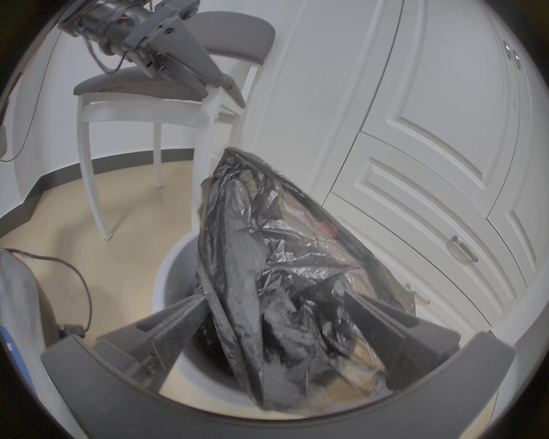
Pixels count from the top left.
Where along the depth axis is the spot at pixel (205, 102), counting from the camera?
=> 17.8 cm
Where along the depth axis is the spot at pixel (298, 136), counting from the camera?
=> 41.9 cm
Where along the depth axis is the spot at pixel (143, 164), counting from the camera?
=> 70.6 cm
